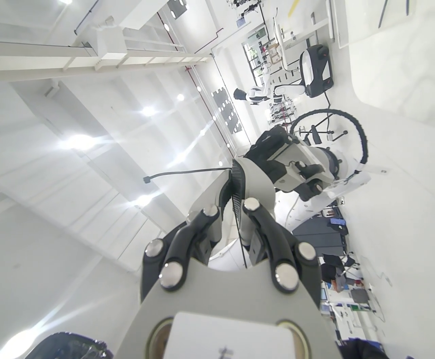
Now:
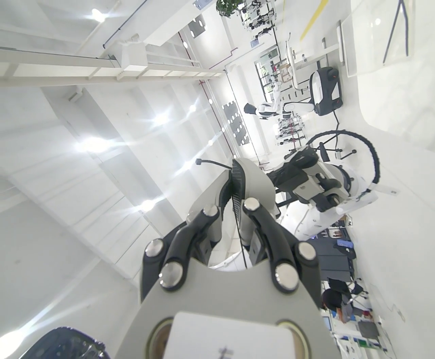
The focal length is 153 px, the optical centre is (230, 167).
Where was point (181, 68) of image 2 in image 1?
[165, 53]
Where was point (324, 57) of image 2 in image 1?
[313, 35]
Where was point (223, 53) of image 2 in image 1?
[208, 34]
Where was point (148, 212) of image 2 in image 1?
[145, 207]
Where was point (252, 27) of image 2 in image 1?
[237, 4]
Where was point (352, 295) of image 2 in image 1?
[345, 268]
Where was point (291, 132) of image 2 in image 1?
[283, 117]
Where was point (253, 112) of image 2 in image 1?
[243, 97]
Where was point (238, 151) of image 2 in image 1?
[231, 139]
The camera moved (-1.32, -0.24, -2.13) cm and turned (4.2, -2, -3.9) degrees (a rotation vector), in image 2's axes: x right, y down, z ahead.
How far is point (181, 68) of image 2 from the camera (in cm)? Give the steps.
Match in image 1: (165, 53)
Lens distortion: small
With the camera's turn undone = (165, 53) rotated by (-4.2, 2, 3.9) degrees = (181, 67)
Parallax in y = 67 - 68 = -1 px, too small to triangulate
Depth ≈ 550.7 cm
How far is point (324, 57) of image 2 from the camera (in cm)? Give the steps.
Match in image 1: (313, 35)
Lens distortion: small
With the camera's turn undone = (313, 35) rotated by (-4.2, 2, 3.9) degrees = (323, 57)
Parallax in x = 323 - 324 = -1 px, too small to triangulate
Depth ≈ 232.0 cm
